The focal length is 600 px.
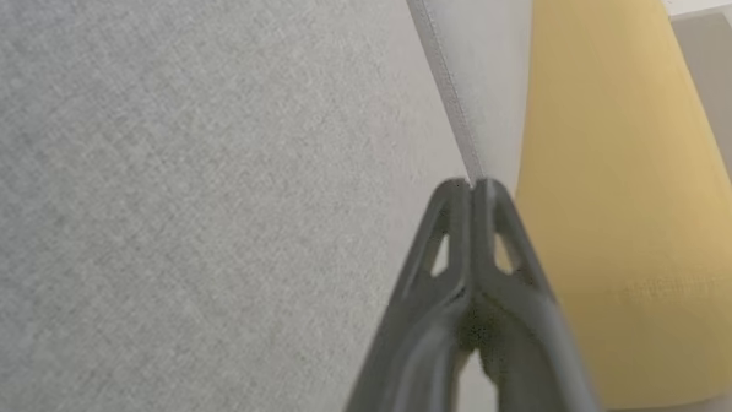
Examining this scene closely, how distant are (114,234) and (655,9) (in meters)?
1.470

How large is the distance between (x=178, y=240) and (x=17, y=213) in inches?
1.93

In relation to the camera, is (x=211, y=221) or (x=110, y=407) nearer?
(x=110, y=407)

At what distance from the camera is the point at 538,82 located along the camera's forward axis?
1181 millimetres

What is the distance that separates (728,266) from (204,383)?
0.765 metres

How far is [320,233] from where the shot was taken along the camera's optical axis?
10.43 inches

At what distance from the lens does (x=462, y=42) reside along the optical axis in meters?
0.670

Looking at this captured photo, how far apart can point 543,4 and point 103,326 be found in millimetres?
1480

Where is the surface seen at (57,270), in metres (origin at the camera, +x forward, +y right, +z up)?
(0.164, -0.076, -0.015)

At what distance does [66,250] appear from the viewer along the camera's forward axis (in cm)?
16.6

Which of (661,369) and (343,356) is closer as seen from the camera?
(343,356)

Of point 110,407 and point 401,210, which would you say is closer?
point 110,407

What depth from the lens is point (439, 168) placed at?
16.88 inches

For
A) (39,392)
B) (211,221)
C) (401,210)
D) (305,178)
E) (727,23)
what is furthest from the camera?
(727,23)

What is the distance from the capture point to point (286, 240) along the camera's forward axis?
9.62 inches

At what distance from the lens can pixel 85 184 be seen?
17.1 centimetres

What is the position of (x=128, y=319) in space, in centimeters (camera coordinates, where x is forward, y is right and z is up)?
(18.1, -6.4, -3.1)

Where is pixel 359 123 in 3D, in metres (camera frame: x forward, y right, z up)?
(0.311, -0.003, 0.043)

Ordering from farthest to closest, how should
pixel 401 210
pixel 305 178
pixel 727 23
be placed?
pixel 727 23
pixel 401 210
pixel 305 178

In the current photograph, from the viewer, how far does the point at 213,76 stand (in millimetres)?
216

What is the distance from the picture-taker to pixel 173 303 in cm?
19.5

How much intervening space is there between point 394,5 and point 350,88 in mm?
127

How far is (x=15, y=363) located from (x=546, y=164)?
0.918 m
